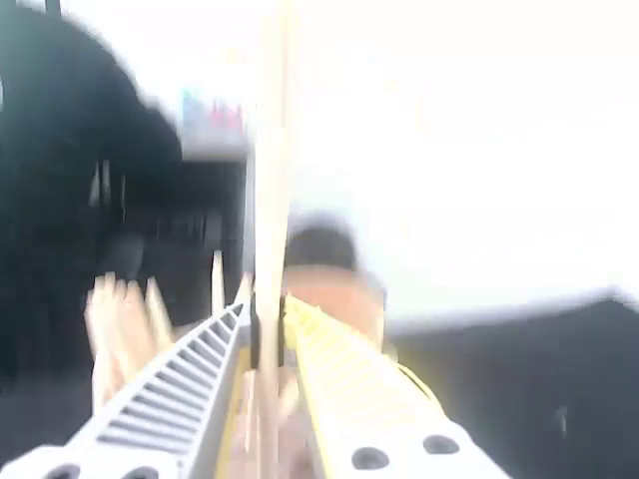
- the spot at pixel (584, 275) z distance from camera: 0.648 meters
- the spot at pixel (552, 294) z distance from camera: 0.670 meters
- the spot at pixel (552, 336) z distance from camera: 0.588 meters
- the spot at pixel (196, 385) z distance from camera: 0.092 meters
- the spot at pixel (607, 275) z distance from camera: 0.640 meters
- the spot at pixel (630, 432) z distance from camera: 0.439 meters
